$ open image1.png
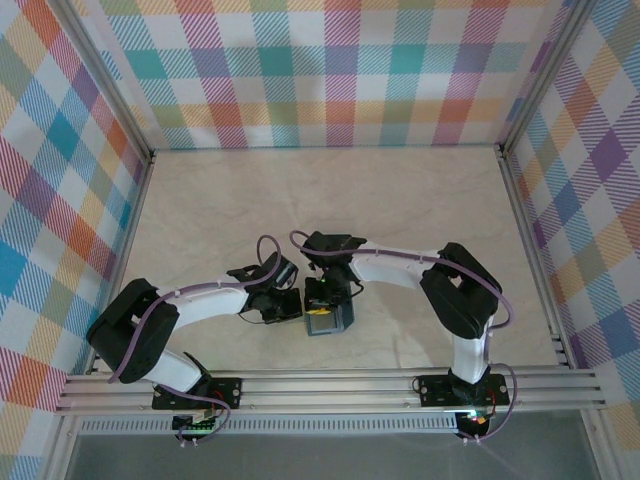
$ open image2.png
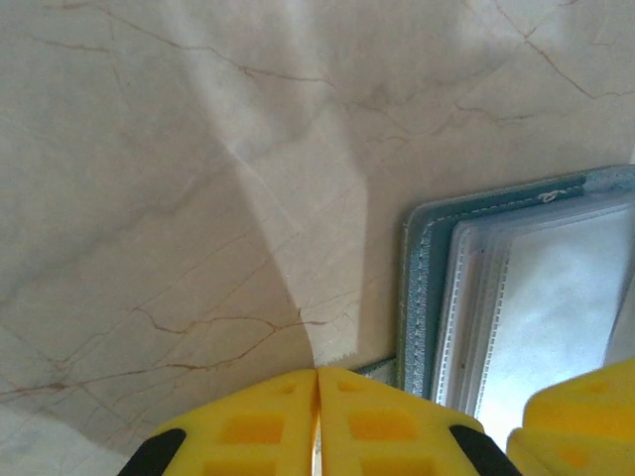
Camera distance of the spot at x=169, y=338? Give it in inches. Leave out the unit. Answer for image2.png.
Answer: 2.9
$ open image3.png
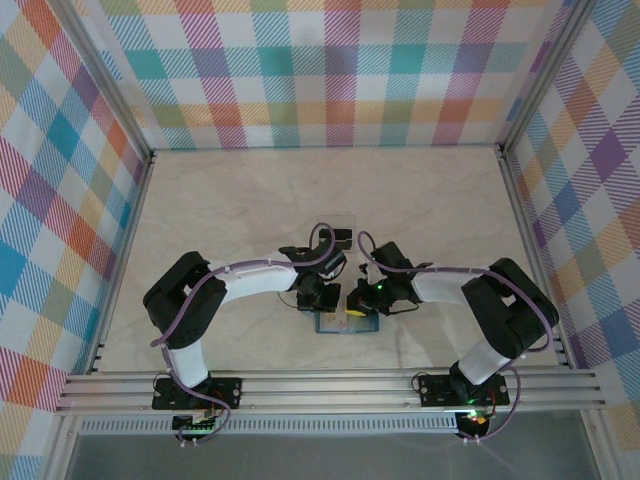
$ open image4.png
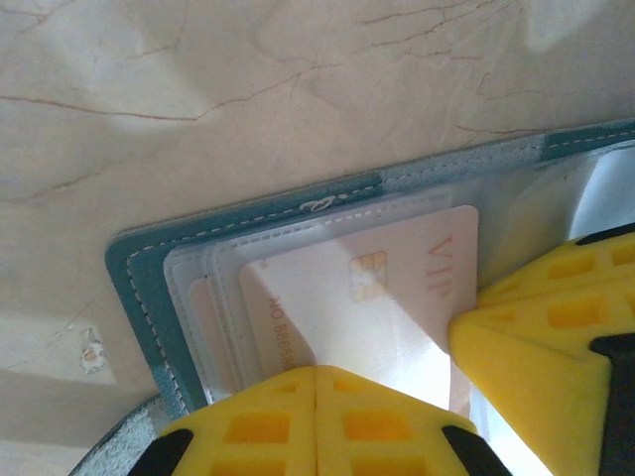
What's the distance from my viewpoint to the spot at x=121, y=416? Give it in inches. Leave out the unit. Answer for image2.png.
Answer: 3.0
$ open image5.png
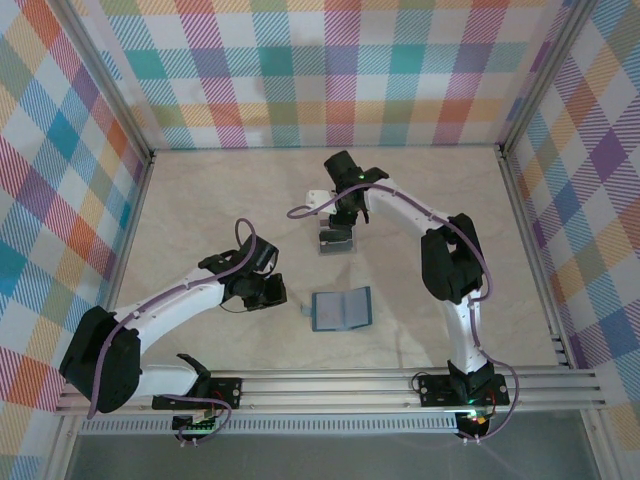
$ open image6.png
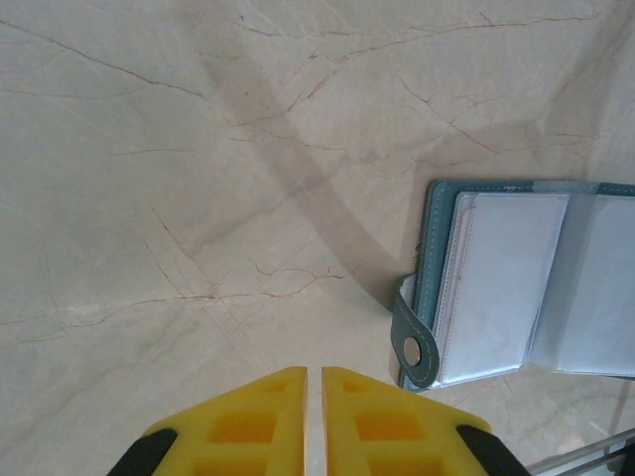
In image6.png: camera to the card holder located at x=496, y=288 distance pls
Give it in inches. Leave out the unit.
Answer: 7.1
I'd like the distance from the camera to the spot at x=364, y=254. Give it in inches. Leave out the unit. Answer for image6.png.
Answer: 6.3
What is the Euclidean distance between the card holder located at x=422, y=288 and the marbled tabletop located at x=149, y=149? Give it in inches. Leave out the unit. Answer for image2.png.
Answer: 2.5
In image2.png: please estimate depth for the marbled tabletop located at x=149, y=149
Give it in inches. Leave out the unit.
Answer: 2.4
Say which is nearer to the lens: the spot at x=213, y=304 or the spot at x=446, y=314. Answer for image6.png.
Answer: spot at x=213, y=304
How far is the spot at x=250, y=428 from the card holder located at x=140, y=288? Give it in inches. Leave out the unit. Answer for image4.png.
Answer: 1.3
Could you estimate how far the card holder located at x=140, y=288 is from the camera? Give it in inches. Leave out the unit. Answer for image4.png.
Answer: 3.0
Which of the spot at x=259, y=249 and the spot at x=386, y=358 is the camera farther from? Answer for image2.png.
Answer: spot at x=386, y=358
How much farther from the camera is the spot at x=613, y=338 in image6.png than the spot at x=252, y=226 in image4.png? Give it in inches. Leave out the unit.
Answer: 4.7
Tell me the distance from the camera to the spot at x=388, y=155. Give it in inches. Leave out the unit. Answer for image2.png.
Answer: 3.1
